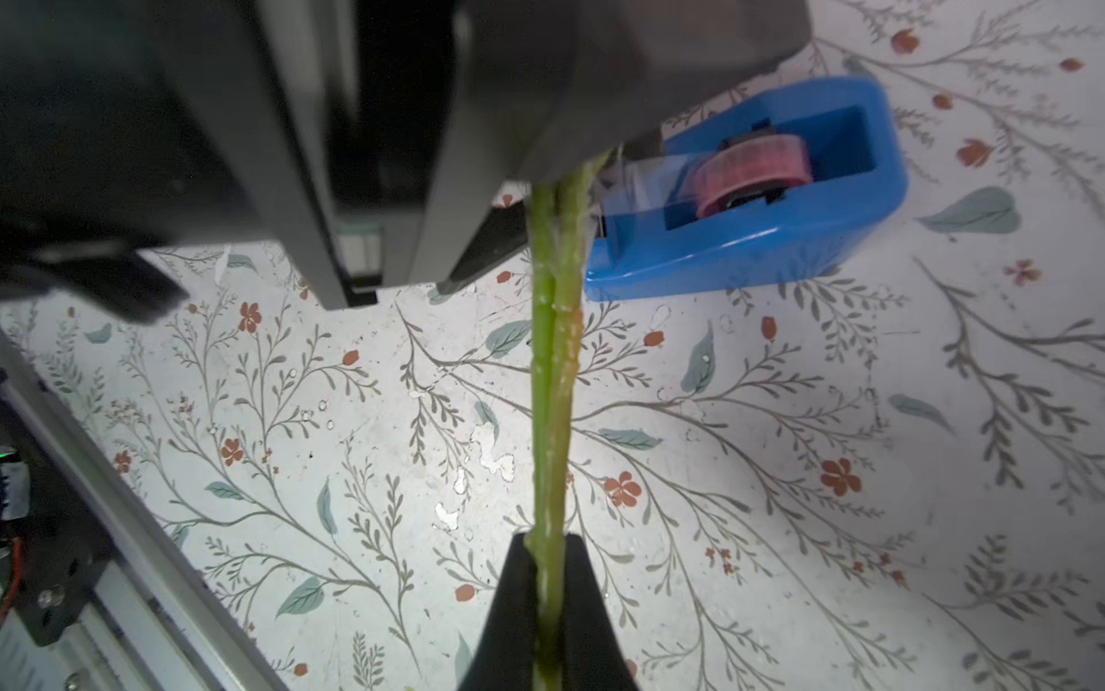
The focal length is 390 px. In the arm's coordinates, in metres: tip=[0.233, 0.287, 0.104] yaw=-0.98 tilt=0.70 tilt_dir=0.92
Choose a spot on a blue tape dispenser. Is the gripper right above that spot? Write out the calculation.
Blue tape dispenser: pixel (769, 188)
Going straight down, the gripper lands at: (600, 492)
Gap right in the picture ≈ 0.067 m
Gap up in the picture ≈ 0.104 m
Picture right, in the arm's axes = (cos(yaw), sin(yaw)) = (cos(-0.98), sin(-0.98)) = (0.557, -0.830)
Picture up, in the arm's axes = (-sin(yaw), cos(yaw)) = (0.830, 0.557)
Move = gap right * picture right + gap up * picture up = 0.067 * (0.557, -0.830) + 0.104 * (0.830, 0.557) = (0.124, 0.002) m
Goal = tip + move = (0.233, 0.287) + (0.124, 0.002) = (0.357, 0.289) m
Length of the move = sqrt(0.124^2 + 0.002^2) = 0.124 m
Lined up (within 0.02 m)? 0.124 >= 0.02, so no
